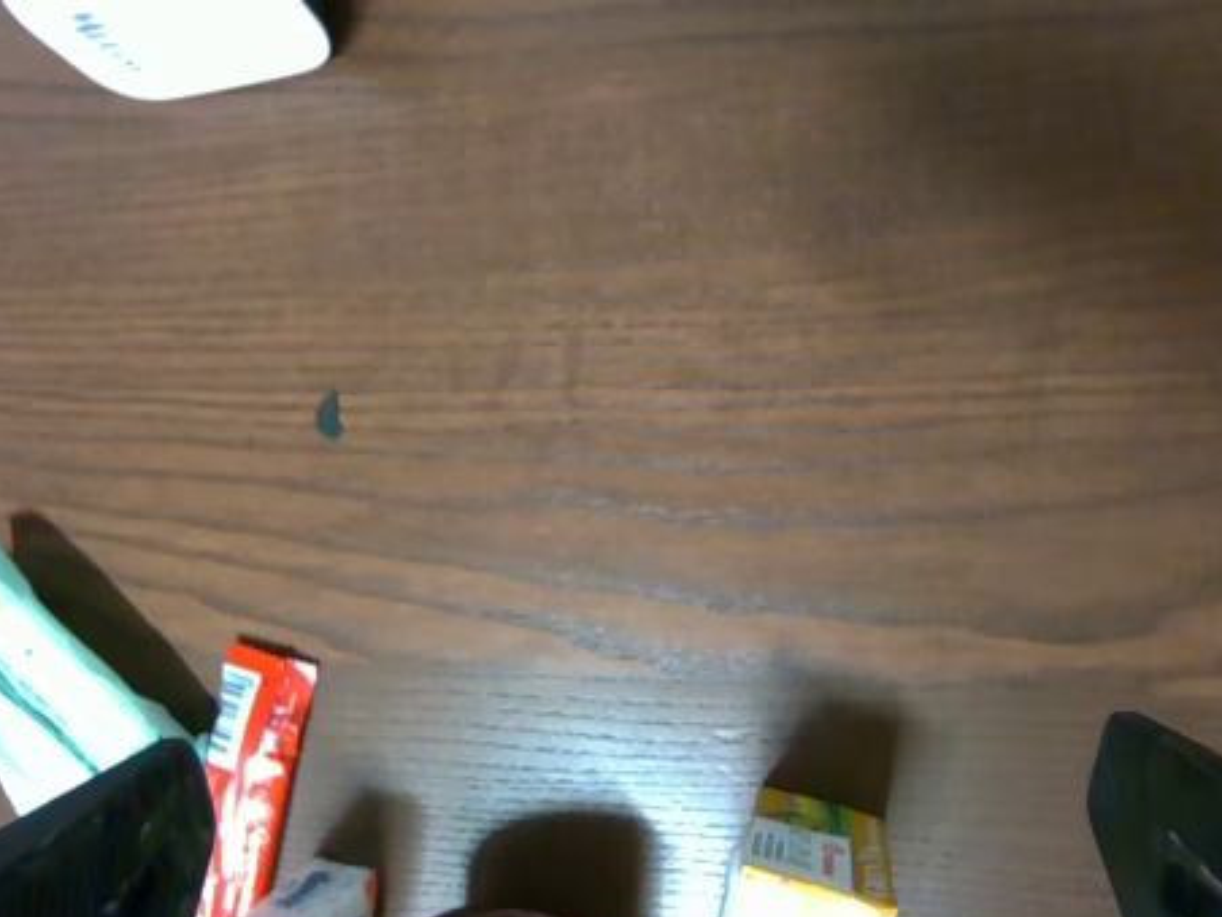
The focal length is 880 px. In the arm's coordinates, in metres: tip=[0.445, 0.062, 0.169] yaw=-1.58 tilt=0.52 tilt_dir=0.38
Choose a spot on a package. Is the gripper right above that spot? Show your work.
Package: pixel (809, 902)
Spot straight below the gripper: (755, 624)
Error right in the picture: about 0.017 m
Error up in the picture: about -0.059 m
Picture right, in the arm's axes = (cos(yaw), sin(yaw)) = (cos(-1.58), sin(-1.58)) = (-0.009, -1.000)
Picture up, in the arm's axes = (-sin(yaw), cos(yaw)) = (1.000, -0.009)
Move = error right * picture right + error up * picture up = 0.017 * (-0.009, -1.000) + (-0.059) * (1.000, -0.009) = (-0.059, -0.016) m
Target = tip + move = (0.445, 0.062) + (-0.059, -0.016) = (0.386, 0.046) m
Length of the move = sqrt((-0.059)^2 + (-0.016)^2) = 0.061 m
Lined up (within 0.02 m)? 0.061 >= 0.02, so no
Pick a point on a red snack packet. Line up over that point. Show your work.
Red snack packet: pixel (263, 699)
Spot straight below the gripper: (755, 624)
Error right in the picture: about -0.166 m
Error up in the picture: about -0.030 m
Picture right, in the arm's axes = (cos(yaw), sin(yaw)) = (cos(-1.58), sin(-1.58)) = (-0.009, -1.000)
Picture up, in the arm's axes = (-sin(yaw), cos(yaw)) = (1.000, -0.009)
Move = error right * picture right + error up * picture up = -0.166 * (-0.009, -1.000) + (-0.030) * (1.000, -0.009) = (-0.029, 0.166) m
Target = tip + move = (0.445, 0.062) + (-0.029, 0.166) = (0.416, 0.228) m
Length of the move = sqrt((-0.029)^2 + 0.166^2) = 0.169 m
Lined up before moving (within 0.02 m)? 0.169 >= 0.02, so no
